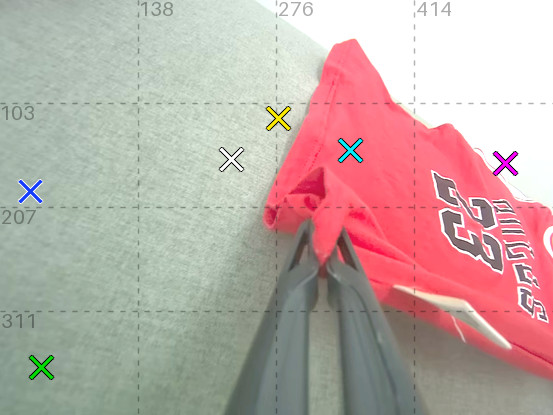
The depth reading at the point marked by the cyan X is 217 millimetres.
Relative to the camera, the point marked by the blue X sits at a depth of 116 millimetres.
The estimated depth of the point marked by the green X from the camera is 92 millimetres.
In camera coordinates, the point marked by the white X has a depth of 162 millimetres.
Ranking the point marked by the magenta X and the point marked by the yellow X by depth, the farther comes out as the point marked by the magenta X.
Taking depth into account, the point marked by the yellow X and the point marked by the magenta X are 728 millimetres apart.
